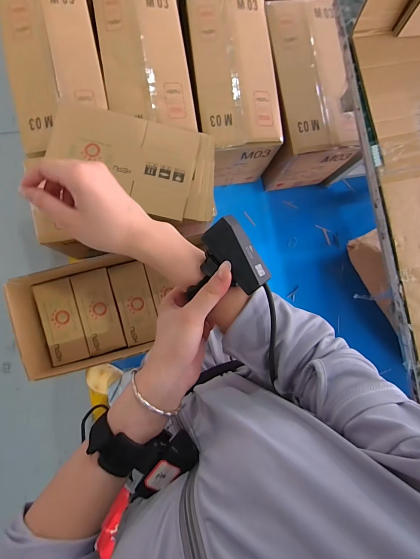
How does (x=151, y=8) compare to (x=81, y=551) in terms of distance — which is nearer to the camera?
(x=81, y=551)

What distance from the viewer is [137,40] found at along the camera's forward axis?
1053 millimetres

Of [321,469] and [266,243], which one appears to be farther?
[266,243]

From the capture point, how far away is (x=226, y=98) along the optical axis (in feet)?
3.562

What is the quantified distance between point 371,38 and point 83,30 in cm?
91.1

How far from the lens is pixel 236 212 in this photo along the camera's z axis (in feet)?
4.698

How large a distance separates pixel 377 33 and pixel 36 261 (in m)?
1.431

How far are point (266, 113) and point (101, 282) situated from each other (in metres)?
0.819

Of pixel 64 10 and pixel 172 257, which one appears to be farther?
pixel 64 10

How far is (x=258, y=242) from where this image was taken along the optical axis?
1.444 metres

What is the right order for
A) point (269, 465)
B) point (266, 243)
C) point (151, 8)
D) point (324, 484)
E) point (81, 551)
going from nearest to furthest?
1. point (324, 484)
2. point (269, 465)
3. point (81, 551)
4. point (151, 8)
5. point (266, 243)

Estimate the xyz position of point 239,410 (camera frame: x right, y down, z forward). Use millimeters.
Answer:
(28, 123, 291)

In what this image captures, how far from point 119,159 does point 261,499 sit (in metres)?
0.955

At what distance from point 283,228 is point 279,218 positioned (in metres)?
0.054

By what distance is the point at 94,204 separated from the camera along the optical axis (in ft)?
0.915

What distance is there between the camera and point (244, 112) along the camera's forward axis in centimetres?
109.1

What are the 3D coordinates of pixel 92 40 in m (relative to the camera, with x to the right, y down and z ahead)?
(-0.398, -0.813, 1.053)

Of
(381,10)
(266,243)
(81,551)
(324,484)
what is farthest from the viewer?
(266,243)

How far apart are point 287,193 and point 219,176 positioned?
405 mm

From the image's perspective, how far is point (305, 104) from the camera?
1.107 m

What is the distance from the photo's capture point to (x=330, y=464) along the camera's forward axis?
0.203 meters

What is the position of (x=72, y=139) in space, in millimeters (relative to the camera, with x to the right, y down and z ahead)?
(-409, -417, 922)

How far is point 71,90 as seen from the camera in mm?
1030
